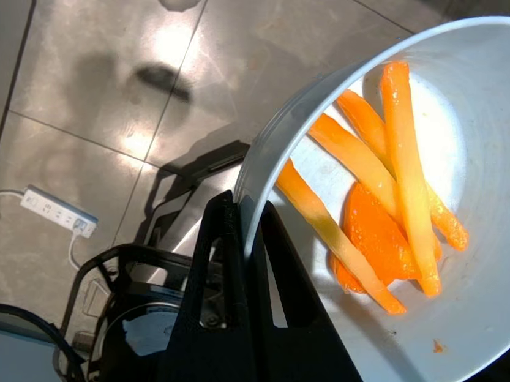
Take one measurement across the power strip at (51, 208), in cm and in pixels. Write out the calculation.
Real size ~ 21.1 cm
Endpoints: (24, 194), (94, 230)
Size in pixels = sqrt((94 - 24)**2 + (230 - 194)**2) = 79 px
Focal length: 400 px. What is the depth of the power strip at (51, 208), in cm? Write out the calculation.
Distance = focal length * real size / size in pixels = 400 * 21.1 / 79 = 106.8 cm
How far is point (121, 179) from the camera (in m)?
1.132
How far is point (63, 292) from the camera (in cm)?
125.5
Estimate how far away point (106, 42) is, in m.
0.990
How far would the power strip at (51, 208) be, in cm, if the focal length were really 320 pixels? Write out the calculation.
Distance = focal length * real size / size in pixels = 320 * 21.1 / 79 = 85.5 cm
